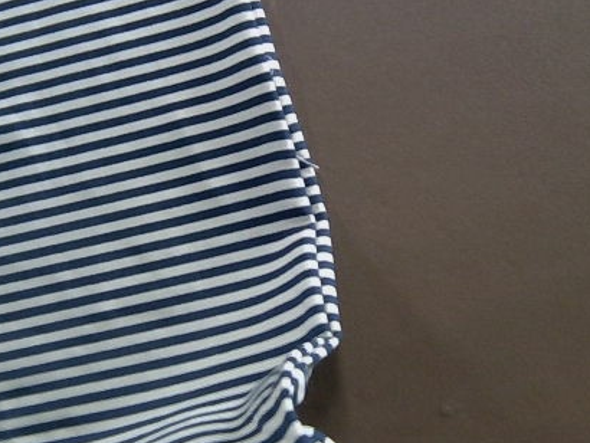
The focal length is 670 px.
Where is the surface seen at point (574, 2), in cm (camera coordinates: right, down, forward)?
(9.2, -7.2, 21.8)

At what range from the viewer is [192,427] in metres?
0.20

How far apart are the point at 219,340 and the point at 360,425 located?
52 millimetres

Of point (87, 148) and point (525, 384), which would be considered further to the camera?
point (87, 148)

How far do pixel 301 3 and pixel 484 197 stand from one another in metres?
0.09

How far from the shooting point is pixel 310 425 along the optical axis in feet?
0.70

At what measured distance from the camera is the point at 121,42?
0.23 metres

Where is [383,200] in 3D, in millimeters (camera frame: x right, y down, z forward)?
(29, -7, 218)

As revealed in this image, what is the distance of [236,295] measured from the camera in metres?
0.22

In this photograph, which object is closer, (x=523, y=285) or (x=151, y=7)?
(x=523, y=285)

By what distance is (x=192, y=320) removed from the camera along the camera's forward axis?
0.22 meters

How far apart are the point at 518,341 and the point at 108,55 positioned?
0.17 meters

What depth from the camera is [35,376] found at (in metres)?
0.22

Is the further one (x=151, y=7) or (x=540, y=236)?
(x=151, y=7)

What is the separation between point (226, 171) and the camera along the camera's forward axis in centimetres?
22.3

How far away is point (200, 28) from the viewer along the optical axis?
0.759 ft

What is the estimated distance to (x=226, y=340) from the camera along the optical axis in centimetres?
21.5

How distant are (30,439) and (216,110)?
0.12 metres

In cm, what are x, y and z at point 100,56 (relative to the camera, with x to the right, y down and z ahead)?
(-7.0, -5.9, 23.6)

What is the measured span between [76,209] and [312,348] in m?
0.09

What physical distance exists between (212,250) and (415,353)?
7.3 cm
